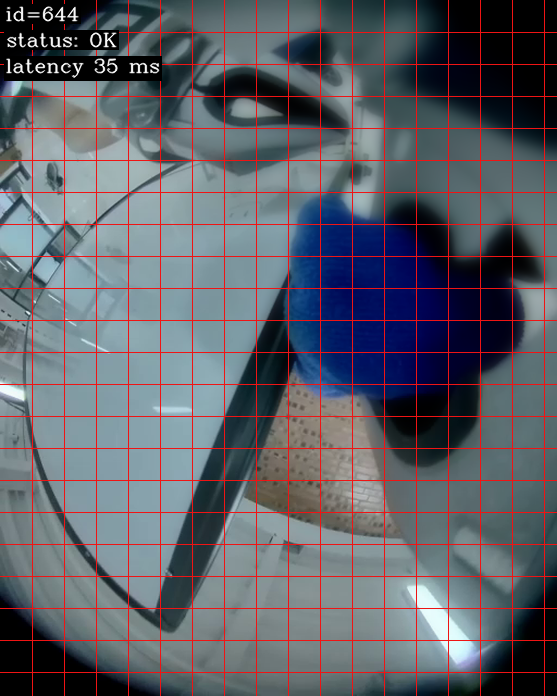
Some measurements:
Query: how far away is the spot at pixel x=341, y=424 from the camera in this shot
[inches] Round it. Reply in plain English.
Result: Looks like 47 in.
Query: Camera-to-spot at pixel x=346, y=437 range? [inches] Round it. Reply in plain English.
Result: Maybe 45 in.
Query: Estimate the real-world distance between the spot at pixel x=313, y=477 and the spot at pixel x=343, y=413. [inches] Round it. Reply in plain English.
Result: That's roughly 22 in.
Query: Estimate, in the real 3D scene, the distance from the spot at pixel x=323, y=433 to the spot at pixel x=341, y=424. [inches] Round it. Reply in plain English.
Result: Best guess: 6 in.
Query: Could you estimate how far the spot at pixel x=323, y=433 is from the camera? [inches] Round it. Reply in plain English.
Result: Maybe 47 in.
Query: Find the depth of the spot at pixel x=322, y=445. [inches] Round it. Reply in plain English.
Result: I'd say 45 in.
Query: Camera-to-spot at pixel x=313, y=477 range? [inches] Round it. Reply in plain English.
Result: Looks like 41 in.
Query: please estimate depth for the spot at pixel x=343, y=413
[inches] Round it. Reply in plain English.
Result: 48 in.
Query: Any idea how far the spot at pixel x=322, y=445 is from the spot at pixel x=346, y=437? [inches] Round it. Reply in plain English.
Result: I'd say 8 in.
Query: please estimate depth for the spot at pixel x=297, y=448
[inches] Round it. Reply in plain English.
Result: The spot at pixel x=297, y=448 sits about 46 in away.
